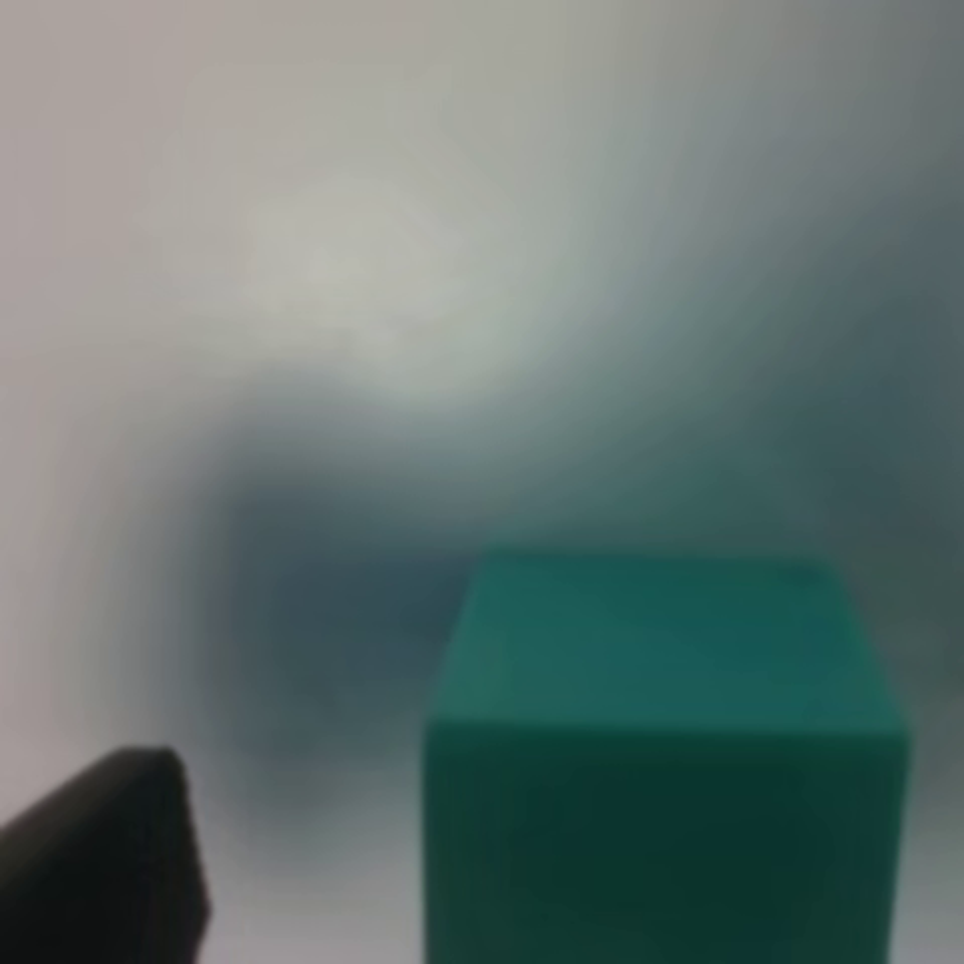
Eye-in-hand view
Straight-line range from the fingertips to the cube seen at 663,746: 0.015 meters.
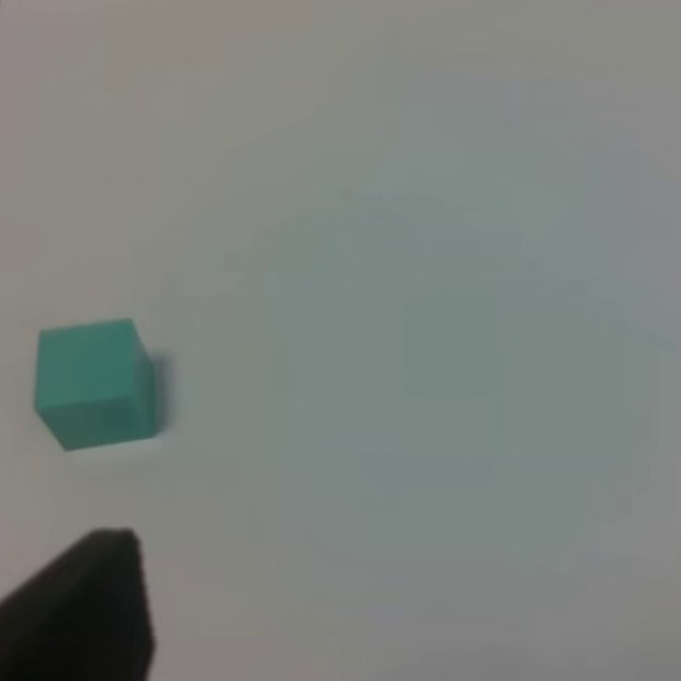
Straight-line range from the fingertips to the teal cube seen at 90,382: 0.293 meters.
